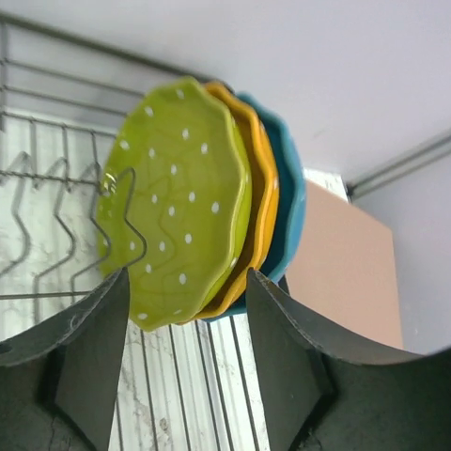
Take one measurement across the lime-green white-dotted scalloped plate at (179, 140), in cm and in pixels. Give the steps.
Physical span ≈ 18.9 cm
Edges: (149, 329), (198, 83)
Span in the image = √((198 − 149)² + (329 − 83)²) = 251 px
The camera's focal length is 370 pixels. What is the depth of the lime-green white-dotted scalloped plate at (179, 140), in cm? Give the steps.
Distance = focal length × physical span ÷ span in the image = 370 × 18.9 ÷ 251 = 27.9 cm
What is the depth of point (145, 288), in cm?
30.8
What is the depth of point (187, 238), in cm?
28.1
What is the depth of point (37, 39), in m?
0.29
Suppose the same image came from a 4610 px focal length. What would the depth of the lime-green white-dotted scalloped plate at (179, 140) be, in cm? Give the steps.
Distance = focal length × physical span ÷ span in the image = 4610 × 18.9 ÷ 251 = 347.1 cm
